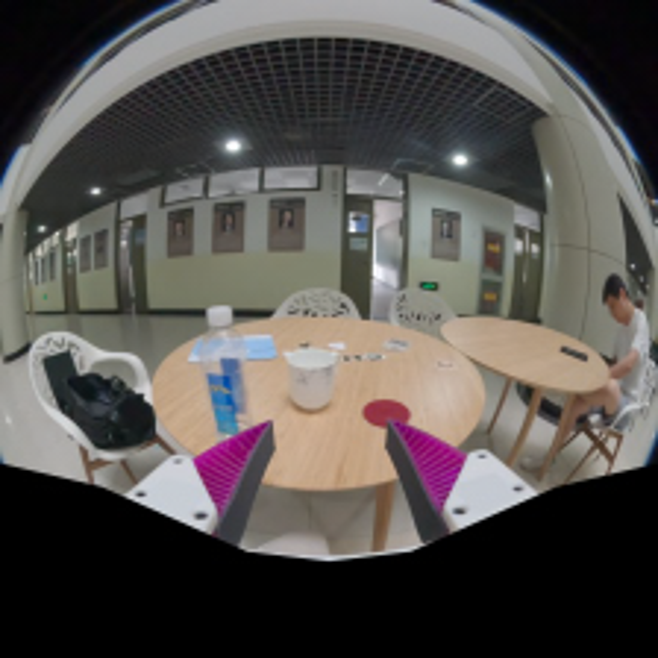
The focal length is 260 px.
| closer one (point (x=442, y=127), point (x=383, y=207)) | point (x=442, y=127) |
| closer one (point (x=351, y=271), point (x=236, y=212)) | point (x=236, y=212) |
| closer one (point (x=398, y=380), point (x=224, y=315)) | point (x=224, y=315) |
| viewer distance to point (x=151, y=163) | 2.31 m |
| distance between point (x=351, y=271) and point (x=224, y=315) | 4.12 m |
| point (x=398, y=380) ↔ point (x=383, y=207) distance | 4.18 m |
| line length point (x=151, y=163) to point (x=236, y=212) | 1.75 m |
